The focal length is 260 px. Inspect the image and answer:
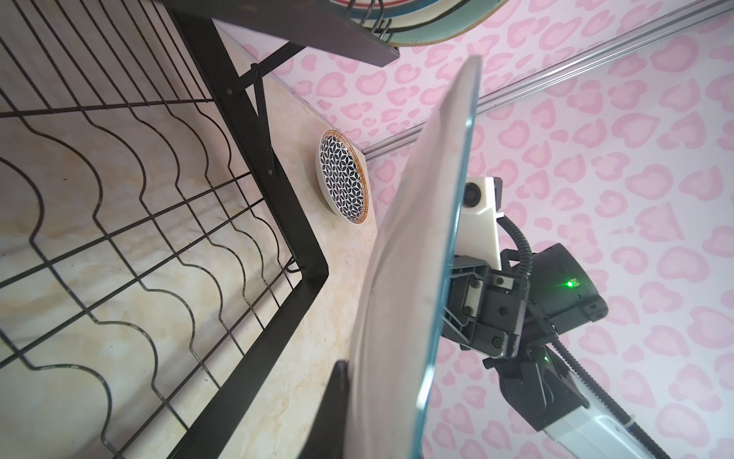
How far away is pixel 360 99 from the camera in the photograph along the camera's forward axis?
2.047 feet

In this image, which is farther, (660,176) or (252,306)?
(660,176)

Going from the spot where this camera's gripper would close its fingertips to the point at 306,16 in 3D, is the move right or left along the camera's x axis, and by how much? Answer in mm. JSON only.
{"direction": "left", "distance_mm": 18}

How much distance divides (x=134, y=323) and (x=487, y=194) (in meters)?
0.314

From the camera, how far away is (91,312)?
0.608ft

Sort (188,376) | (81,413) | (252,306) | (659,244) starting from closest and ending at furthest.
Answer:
1. (81,413)
2. (188,376)
3. (252,306)
4. (659,244)

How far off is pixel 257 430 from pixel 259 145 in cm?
31.1

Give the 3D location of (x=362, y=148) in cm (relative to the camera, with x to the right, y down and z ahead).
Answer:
(1.1, -24.6, 83.4)

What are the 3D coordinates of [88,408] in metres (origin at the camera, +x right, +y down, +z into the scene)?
(-0.191, 0.119, 0.180)

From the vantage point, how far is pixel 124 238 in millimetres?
211

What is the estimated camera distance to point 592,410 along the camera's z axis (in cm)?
24.5

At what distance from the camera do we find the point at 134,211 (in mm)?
220

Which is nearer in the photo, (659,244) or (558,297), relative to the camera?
(558,297)

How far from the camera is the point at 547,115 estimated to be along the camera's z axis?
643 millimetres

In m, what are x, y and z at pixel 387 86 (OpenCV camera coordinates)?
(0.068, -0.313, 0.601)

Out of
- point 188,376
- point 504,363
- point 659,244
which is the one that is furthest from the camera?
point 659,244

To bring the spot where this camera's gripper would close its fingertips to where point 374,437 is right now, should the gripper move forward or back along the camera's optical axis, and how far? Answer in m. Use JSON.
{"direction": "back", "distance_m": 0.041}

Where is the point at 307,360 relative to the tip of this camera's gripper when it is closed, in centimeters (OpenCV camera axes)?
(-7.7, 13.6, 29.2)

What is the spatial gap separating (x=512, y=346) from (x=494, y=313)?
0.025m

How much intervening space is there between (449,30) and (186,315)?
12.26 inches

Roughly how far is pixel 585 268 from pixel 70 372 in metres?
0.829

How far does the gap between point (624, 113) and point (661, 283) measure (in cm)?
35.2

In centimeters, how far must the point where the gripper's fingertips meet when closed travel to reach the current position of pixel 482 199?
18.8

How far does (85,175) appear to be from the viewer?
19.8 cm

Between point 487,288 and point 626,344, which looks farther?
point 626,344

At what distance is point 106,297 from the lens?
0.639 ft

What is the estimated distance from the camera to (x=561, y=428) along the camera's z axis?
9.73 inches
